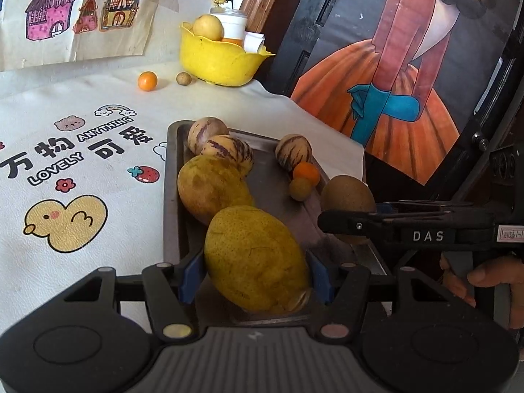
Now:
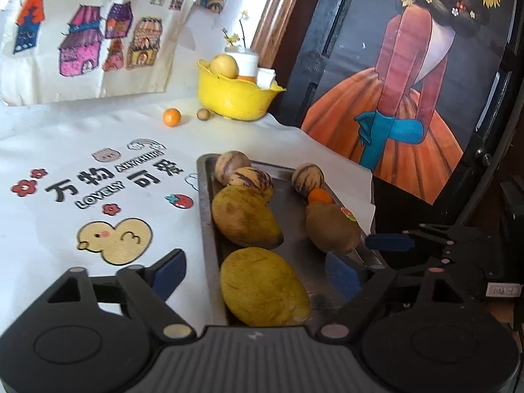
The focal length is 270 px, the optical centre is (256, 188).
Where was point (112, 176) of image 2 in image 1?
[72, 146]
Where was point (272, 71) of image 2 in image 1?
[261, 36]
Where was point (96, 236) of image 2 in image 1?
[45, 217]
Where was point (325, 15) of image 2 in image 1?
out of view
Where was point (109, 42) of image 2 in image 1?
[81, 2]
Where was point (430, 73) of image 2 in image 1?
[430, 51]
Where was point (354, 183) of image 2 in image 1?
[344, 158]
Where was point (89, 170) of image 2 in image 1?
[48, 141]
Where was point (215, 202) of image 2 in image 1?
[181, 174]
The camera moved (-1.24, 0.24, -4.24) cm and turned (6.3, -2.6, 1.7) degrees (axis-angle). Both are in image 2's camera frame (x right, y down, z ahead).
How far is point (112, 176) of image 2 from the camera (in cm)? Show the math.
Match in image 1: (72, 146)
Lens distortion: too large to triangulate
Estimated depth ≈ 28.3 cm
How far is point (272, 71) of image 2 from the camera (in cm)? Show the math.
Match in image 1: (261, 36)
Lens distortion: too large to triangulate
Estimated depth ≈ 62.8 cm
